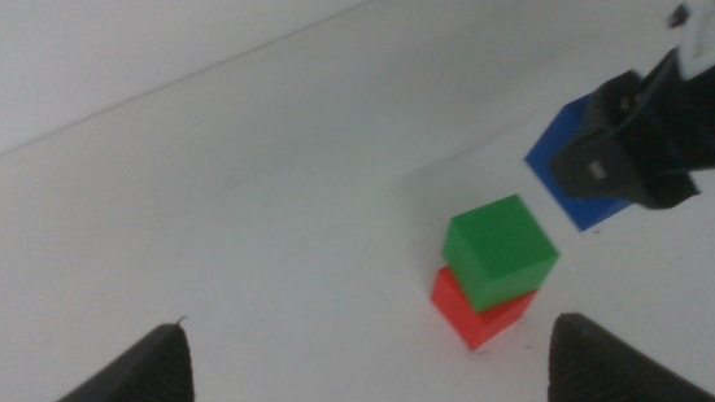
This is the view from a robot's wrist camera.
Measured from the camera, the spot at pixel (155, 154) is 56 centimeters away.
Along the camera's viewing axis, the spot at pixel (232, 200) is 53 centimeters out.
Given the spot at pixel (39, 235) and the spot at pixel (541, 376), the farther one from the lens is the spot at pixel (39, 235).
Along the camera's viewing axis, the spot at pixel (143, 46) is 56 centimeters out.
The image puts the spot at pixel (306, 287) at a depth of 48 centimeters.
